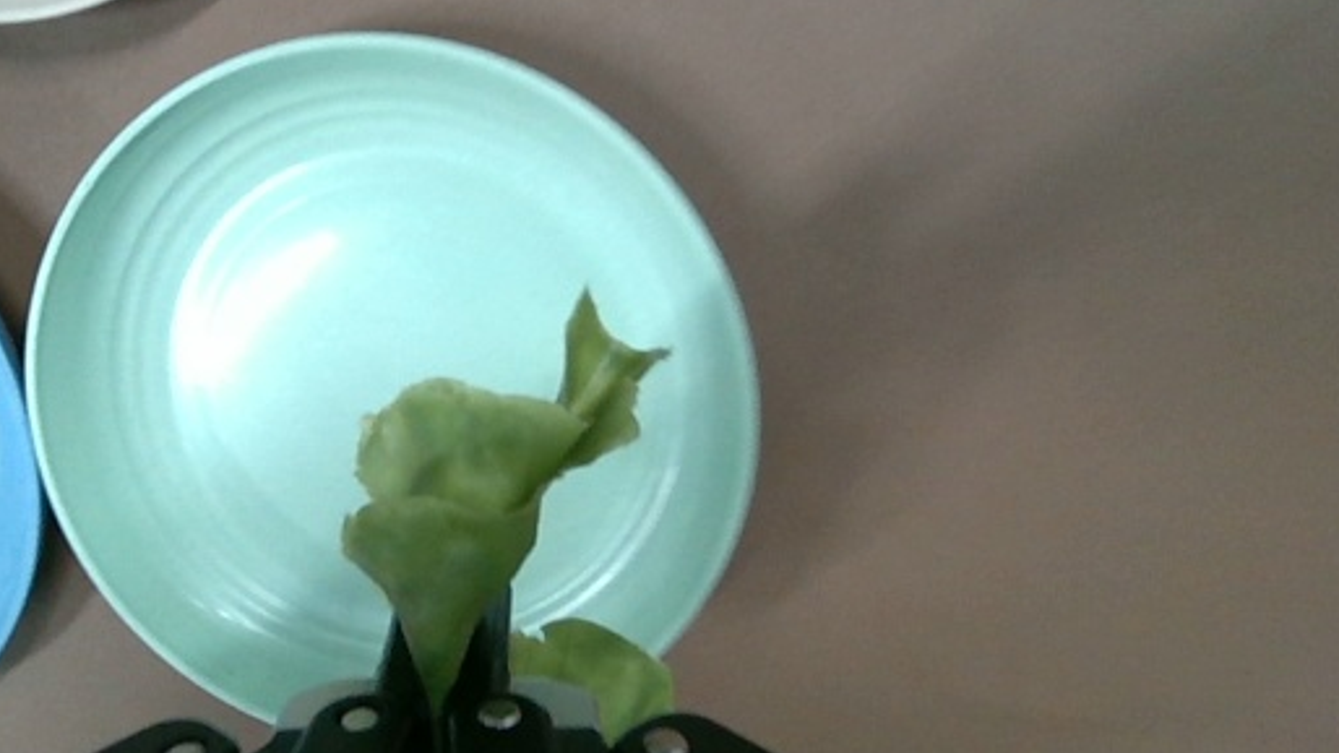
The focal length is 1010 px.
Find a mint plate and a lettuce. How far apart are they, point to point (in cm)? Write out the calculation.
Mint plate: pixel (282, 285), depth ≈ 28.0 cm
Lettuce: pixel (480, 493), depth ≈ 13.8 cm
Difference in the image plane ≈ 6.6 cm
Depth difference = 28.0 - 13.8 = 14.2 cm
Total distance = √(difference in the image plane² + depth difference²) = √(6.6² + 14.2²) = 15.7 cm
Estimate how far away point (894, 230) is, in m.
0.26
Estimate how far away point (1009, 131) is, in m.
0.25
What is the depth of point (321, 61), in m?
0.24
